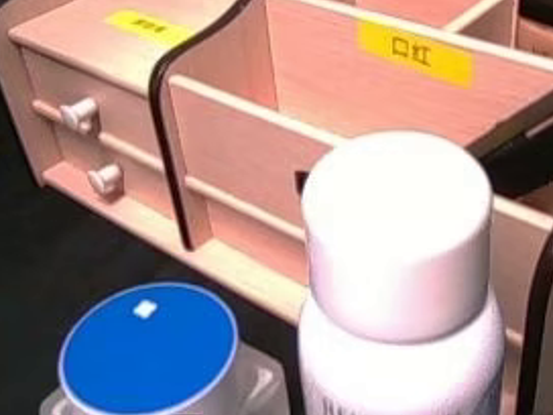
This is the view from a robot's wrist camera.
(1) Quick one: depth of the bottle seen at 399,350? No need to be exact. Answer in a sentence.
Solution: The camera's distance to the bottle seen at 399,350 comes out to 149 mm.
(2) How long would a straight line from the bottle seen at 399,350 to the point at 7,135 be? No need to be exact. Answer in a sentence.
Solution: Measured point to point, the bottle seen at 399,350 and the point at 7,135 are 361 mm apart.
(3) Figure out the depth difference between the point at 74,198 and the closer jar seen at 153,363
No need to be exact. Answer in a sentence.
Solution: Relative to the camera, the point at 74,198 is deeper than the jar seen at 153,363 by 163 mm.
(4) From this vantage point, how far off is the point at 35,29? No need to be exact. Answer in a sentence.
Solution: Along the camera's viewing axis, the point at 35,29 is 367 mm out.
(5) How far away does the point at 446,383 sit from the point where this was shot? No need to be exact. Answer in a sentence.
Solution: The image puts the point at 446,383 at a depth of 150 mm.
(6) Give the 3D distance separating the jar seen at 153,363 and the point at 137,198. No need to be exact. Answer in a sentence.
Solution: From the jar seen at 153,363 to the point at 137,198 it is 154 mm.
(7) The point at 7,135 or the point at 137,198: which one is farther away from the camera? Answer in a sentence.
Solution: Of the point at 7,135 and the point at 137,198, the one with the larger depth is the point at 7,135.
